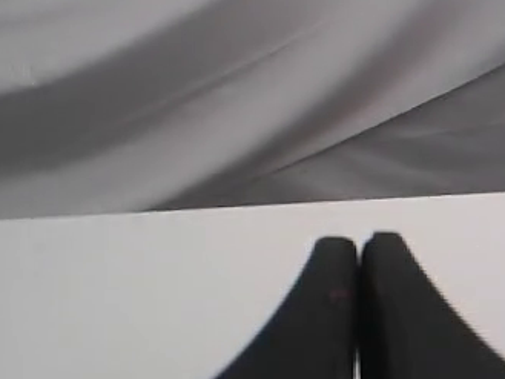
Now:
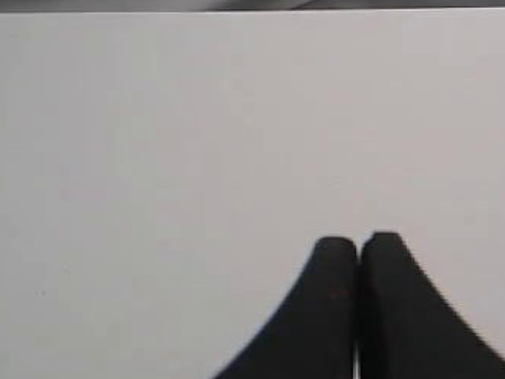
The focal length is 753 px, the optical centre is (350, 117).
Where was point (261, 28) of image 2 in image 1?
[279, 228]
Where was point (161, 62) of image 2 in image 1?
[187, 274]
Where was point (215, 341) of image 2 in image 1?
out of view
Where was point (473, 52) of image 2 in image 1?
[480, 251]
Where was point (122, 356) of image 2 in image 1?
out of view
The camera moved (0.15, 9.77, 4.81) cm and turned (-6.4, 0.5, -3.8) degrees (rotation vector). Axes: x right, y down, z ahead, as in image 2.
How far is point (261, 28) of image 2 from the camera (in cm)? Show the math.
In image 1: (279, 228)
Lens distortion: small
Corrected for the turn = (279, 228) rotated by (6.4, -0.5, 3.8) degrees = (269, 138)
Shift in y = 138 - 28 = 110 px
Pixels from centre = 138 - 117 = 21 px
Depth = (focal length · move down - pixels from centre · move ahead) / shift = (753 · 9.77 - 21 · 4.81) / 110 = (7356.81 - 101.01) / 110 = 7255.8 / 110 = 66.0 cm
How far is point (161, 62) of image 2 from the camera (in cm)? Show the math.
In image 1: (187, 274)
Lens distortion: small
Corrected for the turn = (187, 274) rotated by (6.4, -0.5, 3.8) degrees = (176, 177)
Shift in y = 177 - 62 = 115 px
Pixels from centre = 177 - 117 = 60 px
Depth = (focal length · move down - pixels from centre · move ahead) / shift = (753 · 9.77 - 60 · 4.81) / 115 = (7356.81 - 288.6) / 115 = 7068.21 / 115 = 61.5 cm
